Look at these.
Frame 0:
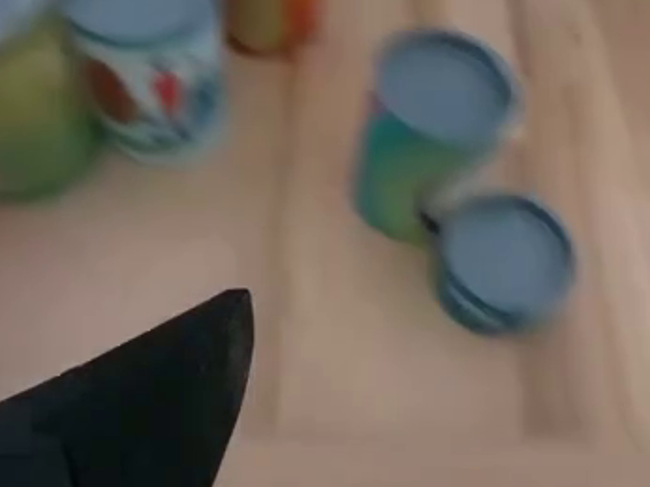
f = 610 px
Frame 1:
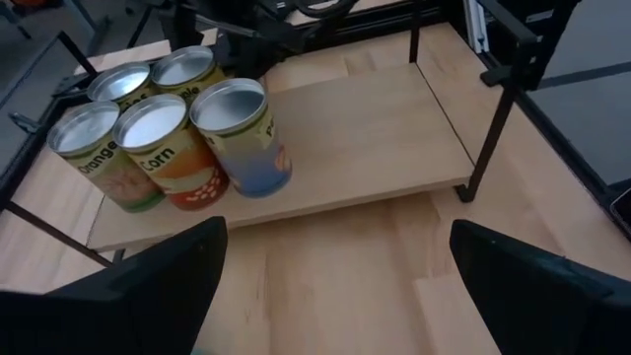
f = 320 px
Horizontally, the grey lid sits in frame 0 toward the right.
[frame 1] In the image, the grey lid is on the left.
